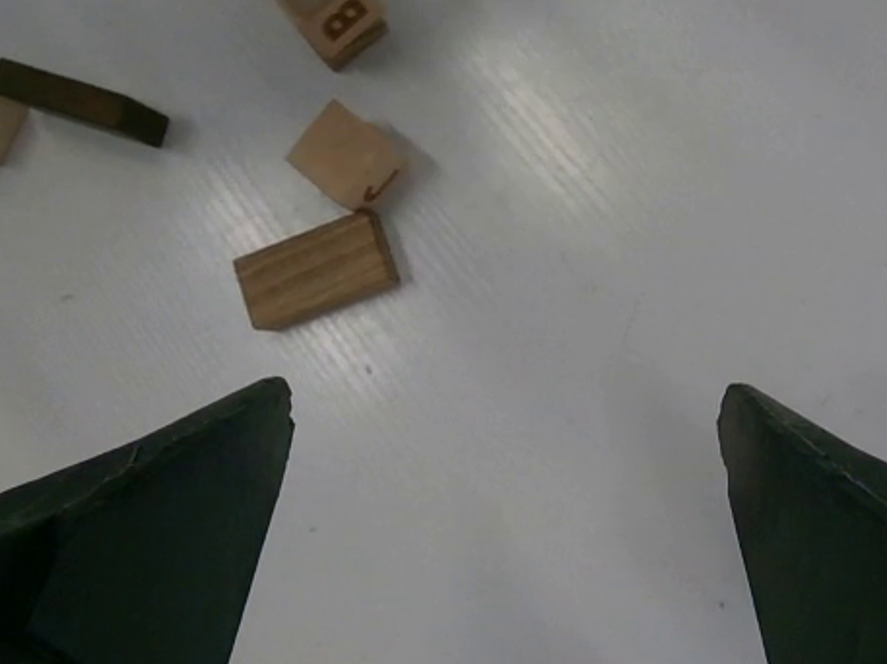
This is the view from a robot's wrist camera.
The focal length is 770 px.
Operator: Suppose the photo fades out column by column, beginning on the left. Is the dark brown block near column 63, row 96 gone before the middle of the picture?
Robot: yes
Operator: If the arms must not cross, with one working from the image's left and the other from its right, which object goes to the right arm, the dark brown block near column 63, row 96 or the small cube near column 352, row 162?
Robot: the small cube
